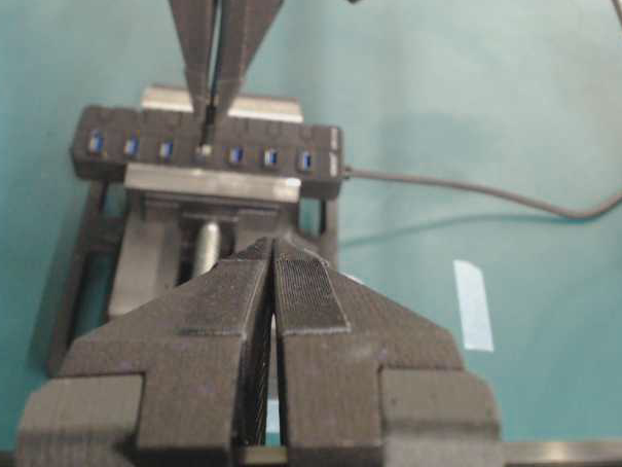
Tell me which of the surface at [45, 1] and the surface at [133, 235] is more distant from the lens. surface at [45, 1]
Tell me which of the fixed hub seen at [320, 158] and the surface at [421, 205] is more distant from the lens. surface at [421, 205]
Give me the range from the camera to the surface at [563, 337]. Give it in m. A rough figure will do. 0.41
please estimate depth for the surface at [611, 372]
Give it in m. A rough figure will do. 0.40
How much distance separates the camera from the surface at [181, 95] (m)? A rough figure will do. 0.41
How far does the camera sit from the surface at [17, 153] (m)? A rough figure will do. 0.43
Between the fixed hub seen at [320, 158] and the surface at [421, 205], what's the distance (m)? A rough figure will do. 0.10
